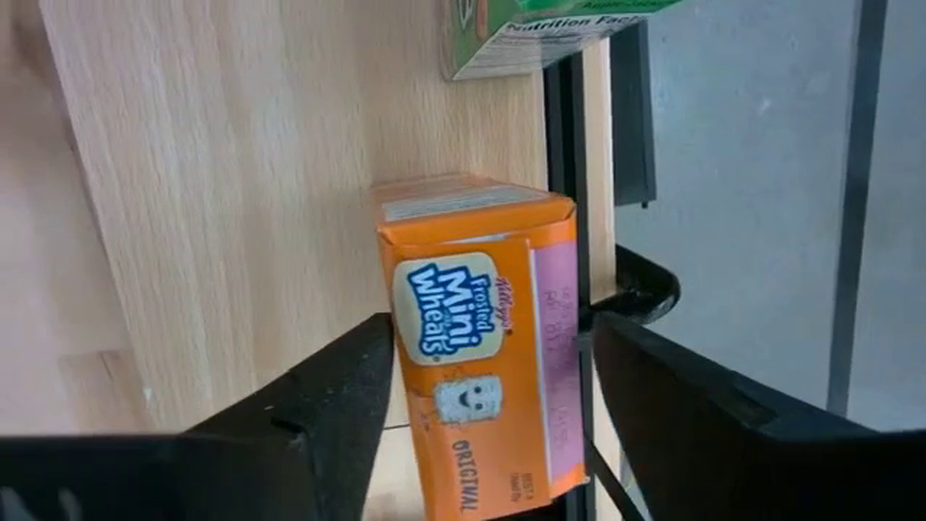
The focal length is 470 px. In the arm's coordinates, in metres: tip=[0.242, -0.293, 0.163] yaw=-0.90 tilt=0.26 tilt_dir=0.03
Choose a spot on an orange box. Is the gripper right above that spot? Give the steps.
Orange box: pixel (485, 333)
Spot straight below the gripper: (507, 336)
Gap right in the picture ≈ -0.007 m
Gap up in the picture ≈ 0.003 m
Picture right, in the arm's axes = (cos(yaw), sin(yaw)) = (cos(-0.90), sin(-0.90)) = (0.622, -0.783)
Picture up, in the arm's axes = (-sin(yaw), cos(yaw)) = (0.783, 0.622)
Move = gap right * picture right + gap up * picture up = -0.007 * (0.622, -0.783) + 0.003 * (0.783, 0.622) = (-0.002, 0.007) m
Goal = tip + move = (0.242, -0.293) + (-0.002, 0.007) = (0.240, -0.286) m
Length of the move = sqrt((-0.002)^2 + 0.007^2) = 0.007 m
Lined up (within 0.02 m)? 0.007 < 0.02, so yes
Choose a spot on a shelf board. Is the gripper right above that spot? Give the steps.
Shelf board: pixel (217, 172)
Spot straight below the gripper: (507, 336)
Gap right in the picture ≈ -0.097 m
Gap up in the picture ≈ 0.039 m
Picture right, in the arm's axes = (cos(yaw), sin(yaw)) = (cos(-0.90), sin(-0.90)) = (0.622, -0.783)
Picture up, in the arm's axes = (-sin(yaw), cos(yaw)) = (0.783, 0.622)
Move = gap right * picture right + gap up * picture up = -0.097 * (0.622, -0.783) + 0.039 * (0.783, 0.622) = (-0.030, 0.100) m
Goal = tip + move = (0.242, -0.293) + (-0.030, 0.100) = (0.212, -0.193) m
Length of the move = sqrt((-0.030)^2 + 0.100^2) = 0.104 m
Lined up (within 0.02 m)? 0.104 >= 0.02, so no
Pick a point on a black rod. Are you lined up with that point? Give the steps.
Black rod: pixel (569, 130)
Spot straight below the gripper: (507, 336)
Gap right in the picture ≈ 0.068 m
Gap up in the picture ≈ 0.063 m
Picture right, in the arm's axes = (cos(yaw), sin(yaw)) = (cos(-0.90), sin(-0.90)) = (0.622, -0.783)
Picture up, in the arm's axes = (-sin(yaw), cos(yaw)) = (0.783, 0.622)
Move = gap right * picture right + gap up * picture up = 0.068 * (0.622, -0.783) + 0.063 * (0.783, 0.622) = (0.092, -0.014) m
Goal = tip + move = (0.242, -0.293) + (0.092, -0.014) = (0.334, -0.307) m
Length of the move = sqrt(0.092^2 + (-0.014)^2) = 0.093 m
Lined up (within 0.02 m)? 0.093 >= 0.02, so no
